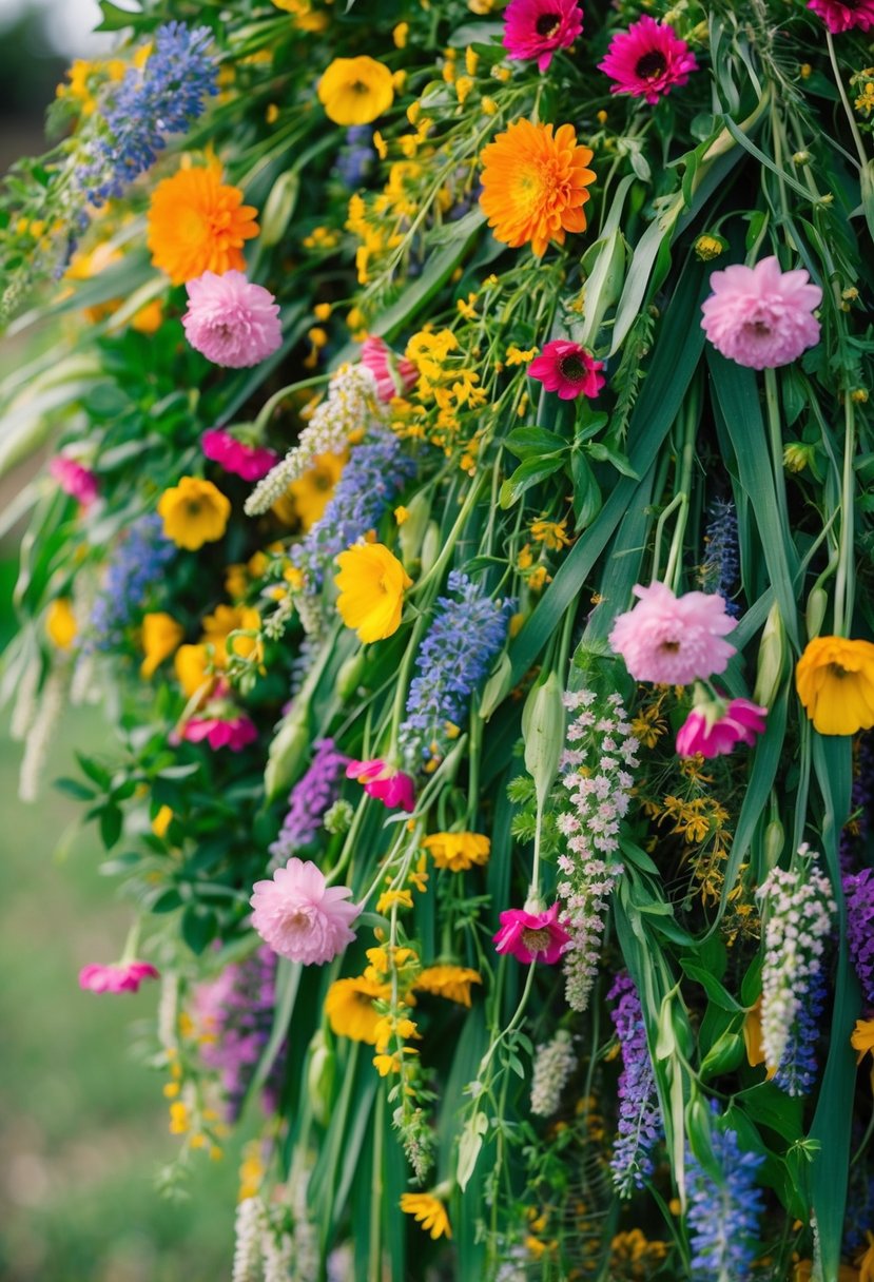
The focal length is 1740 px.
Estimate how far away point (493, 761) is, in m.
0.832
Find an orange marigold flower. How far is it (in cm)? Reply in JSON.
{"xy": [535, 185], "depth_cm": 78.5}
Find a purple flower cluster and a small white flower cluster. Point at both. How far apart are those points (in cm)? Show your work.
Purple flower cluster: at (634, 1092), depth ≈ 75.9 cm
Small white flower cluster: at (590, 829), depth ≈ 73.5 cm
Difference across the image ≈ 12.0 cm
Depth difference = 75.9 - 73.5 = 2.4 cm
Total distance = sqrt(difference across the image^2 + depth difference^2) = sqrt(12.0^2 + 2.4^2) = 12.2 cm
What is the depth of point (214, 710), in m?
0.952
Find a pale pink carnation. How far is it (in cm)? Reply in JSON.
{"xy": [673, 636], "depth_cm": 69.4}
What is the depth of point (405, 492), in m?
0.867
